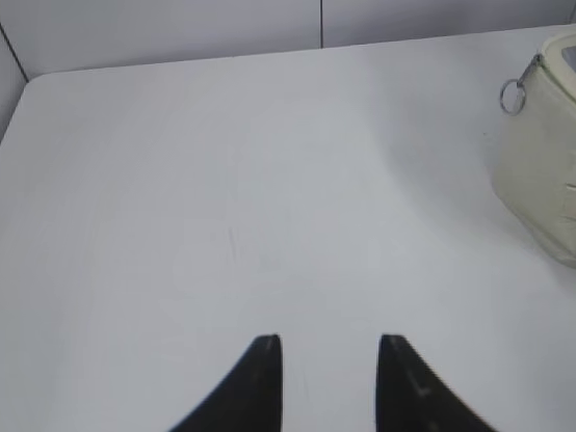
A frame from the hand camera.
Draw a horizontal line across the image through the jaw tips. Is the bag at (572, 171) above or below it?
Above.
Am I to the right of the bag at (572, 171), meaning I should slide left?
No.
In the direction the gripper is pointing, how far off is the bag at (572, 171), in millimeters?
About 265 mm.
